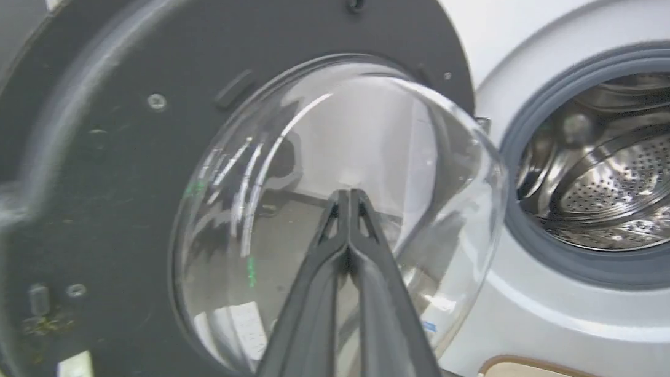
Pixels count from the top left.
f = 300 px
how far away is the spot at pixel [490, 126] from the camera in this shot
Its depth is about 41.7 cm.

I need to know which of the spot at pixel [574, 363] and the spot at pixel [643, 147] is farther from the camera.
the spot at pixel [643, 147]

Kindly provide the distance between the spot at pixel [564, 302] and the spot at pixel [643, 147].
Around 38.3 cm, point to point.

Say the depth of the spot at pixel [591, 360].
Roughly 45.3 cm.

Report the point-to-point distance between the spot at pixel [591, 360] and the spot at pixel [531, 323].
It comes to 11.1 cm.

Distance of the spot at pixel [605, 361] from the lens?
The camera is 44.4 cm from the spot at pixel [605, 361].

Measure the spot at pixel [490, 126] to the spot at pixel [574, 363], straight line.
Close to 42.8 cm.

